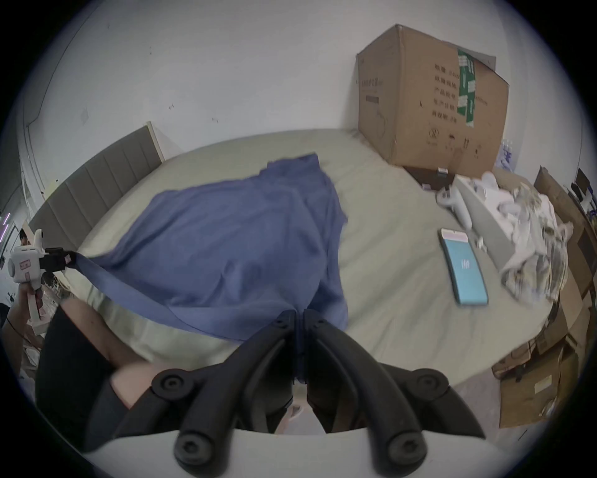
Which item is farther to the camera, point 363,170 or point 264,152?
point 264,152

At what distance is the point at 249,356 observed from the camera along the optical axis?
0.202 ft

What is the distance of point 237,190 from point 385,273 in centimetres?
36.1

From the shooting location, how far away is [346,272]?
25.5 centimetres

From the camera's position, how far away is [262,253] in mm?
275

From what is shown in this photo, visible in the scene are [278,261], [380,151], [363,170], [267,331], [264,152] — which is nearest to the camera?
[267,331]

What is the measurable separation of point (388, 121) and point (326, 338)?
0.682m

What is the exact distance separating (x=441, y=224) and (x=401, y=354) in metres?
0.297

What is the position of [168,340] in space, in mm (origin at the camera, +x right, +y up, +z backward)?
(-198, -154, -192)

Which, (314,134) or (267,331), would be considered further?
(314,134)

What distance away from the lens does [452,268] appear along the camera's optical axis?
0.227 metres

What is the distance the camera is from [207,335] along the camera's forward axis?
0.644ft

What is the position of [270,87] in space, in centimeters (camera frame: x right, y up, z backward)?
(-16.9, 90.7, -79.5)

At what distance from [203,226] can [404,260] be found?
14.88 inches

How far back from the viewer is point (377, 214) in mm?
343

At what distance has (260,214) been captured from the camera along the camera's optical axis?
1.098 feet

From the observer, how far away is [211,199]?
0.377 m
